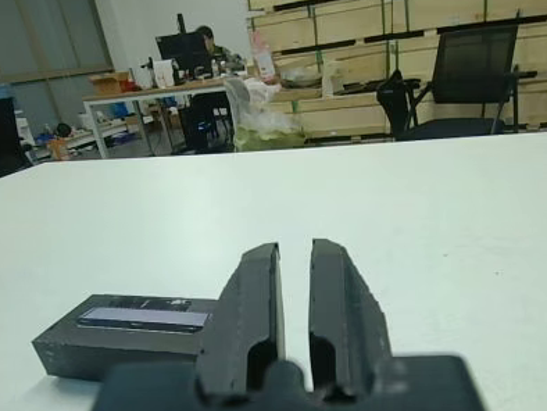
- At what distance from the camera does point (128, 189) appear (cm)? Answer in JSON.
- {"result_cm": 64.1}
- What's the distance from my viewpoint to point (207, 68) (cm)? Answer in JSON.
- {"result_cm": 415.0}
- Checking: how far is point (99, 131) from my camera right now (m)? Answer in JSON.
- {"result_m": 4.094}
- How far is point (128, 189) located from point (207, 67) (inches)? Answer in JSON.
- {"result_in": 147.5}
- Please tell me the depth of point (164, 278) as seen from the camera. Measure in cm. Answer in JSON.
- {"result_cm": 34.3}
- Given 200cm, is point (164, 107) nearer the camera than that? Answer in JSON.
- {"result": false}
